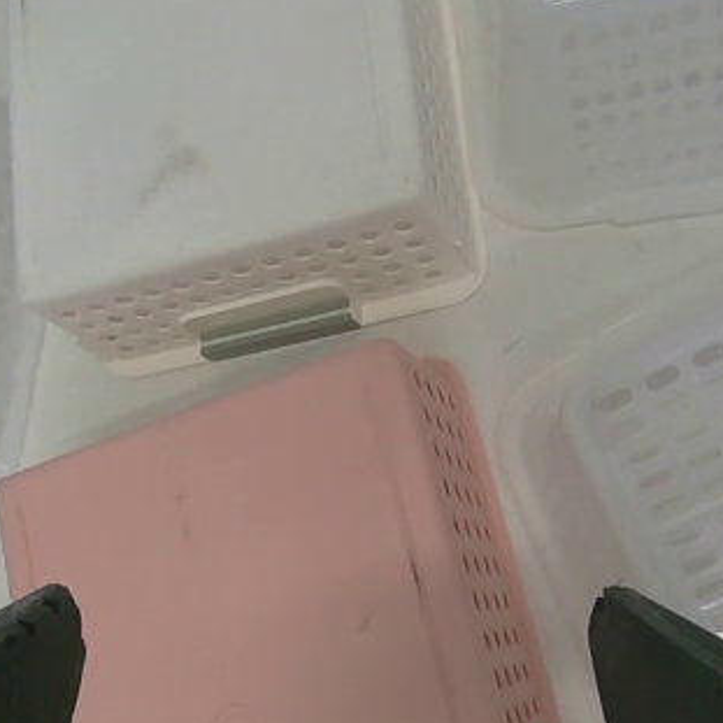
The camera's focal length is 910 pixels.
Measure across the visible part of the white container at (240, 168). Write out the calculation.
True span ≈ 20.2 cm
Edge pixels: (14, 156), (460, 142)
Apparent span = √((460 - 14)² + (156 - 142)²) = 446 px
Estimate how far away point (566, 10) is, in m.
0.310
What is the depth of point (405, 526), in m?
0.326
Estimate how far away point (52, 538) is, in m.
0.378
